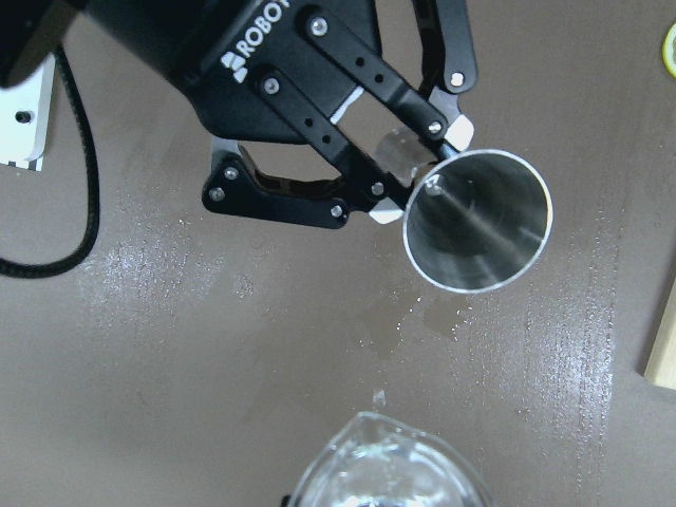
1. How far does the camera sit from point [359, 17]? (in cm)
17.0 cm or so.
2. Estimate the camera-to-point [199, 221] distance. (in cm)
Somewhere near 44.8 cm.
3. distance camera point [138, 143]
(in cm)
Point [138, 143] sits about 44.2 cm away.
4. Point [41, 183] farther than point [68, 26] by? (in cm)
Depth difference is 29.8 cm.
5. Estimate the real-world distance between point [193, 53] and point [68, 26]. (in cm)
My estimate is 3.9 cm.
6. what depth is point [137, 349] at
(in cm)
I'd say 46.9 cm.
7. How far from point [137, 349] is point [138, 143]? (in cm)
Approximately 19.4 cm.
